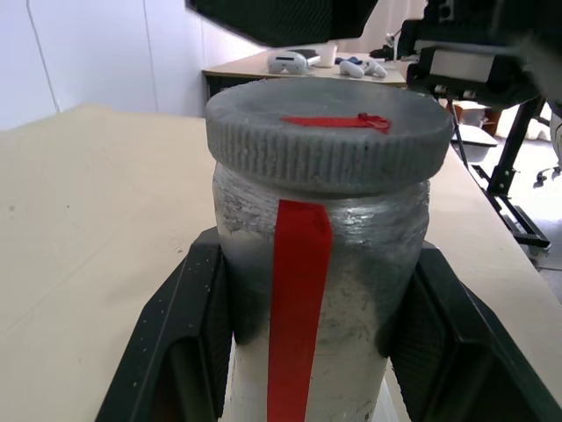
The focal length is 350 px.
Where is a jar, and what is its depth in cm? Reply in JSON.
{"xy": [315, 263], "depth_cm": 5.9}
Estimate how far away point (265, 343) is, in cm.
7.2
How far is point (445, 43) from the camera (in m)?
0.11
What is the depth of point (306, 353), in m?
0.07
